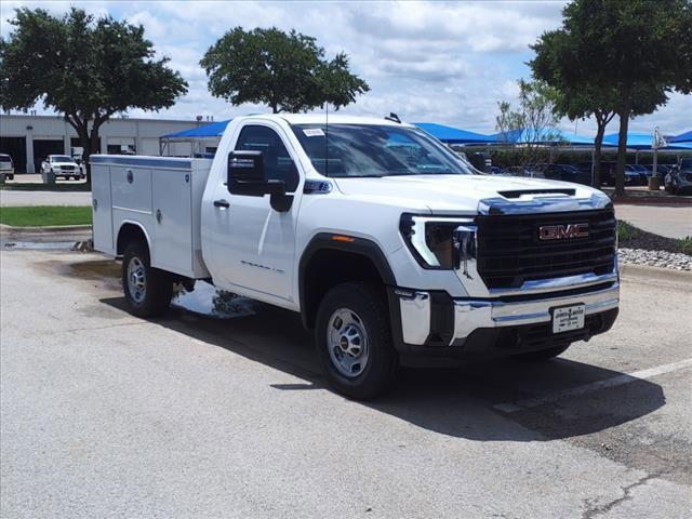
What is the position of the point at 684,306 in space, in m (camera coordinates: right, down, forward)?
(3.86, 0.54, 8.94)

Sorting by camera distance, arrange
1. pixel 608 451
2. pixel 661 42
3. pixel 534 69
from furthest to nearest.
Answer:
pixel 534 69 → pixel 661 42 → pixel 608 451

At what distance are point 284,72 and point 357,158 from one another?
36.2 meters

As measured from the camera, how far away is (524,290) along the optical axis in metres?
5.16

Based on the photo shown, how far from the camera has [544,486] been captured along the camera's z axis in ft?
14.0

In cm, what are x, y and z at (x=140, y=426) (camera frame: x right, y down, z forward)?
(-138, 112, 527)

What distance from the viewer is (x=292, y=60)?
136ft

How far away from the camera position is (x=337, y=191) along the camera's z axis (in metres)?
5.90

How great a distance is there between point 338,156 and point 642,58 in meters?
23.0

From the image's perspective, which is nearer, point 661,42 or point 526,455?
point 526,455

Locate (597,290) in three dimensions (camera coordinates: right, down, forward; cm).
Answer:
(180, 22, 561)

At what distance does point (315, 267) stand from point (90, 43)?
37356 mm

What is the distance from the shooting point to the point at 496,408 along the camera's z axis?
5.62 metres

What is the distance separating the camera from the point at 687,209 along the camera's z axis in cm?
2530

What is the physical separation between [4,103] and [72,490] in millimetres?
39693

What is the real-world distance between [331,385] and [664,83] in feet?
87.8

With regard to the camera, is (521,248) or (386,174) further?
(386,174)

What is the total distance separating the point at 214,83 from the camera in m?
42.7

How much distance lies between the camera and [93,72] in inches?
1534

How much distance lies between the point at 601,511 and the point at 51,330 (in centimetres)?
597

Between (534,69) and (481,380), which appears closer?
(481,380)

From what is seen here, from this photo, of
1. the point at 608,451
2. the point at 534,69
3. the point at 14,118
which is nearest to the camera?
the point at 608,451

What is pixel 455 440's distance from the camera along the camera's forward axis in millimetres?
4988
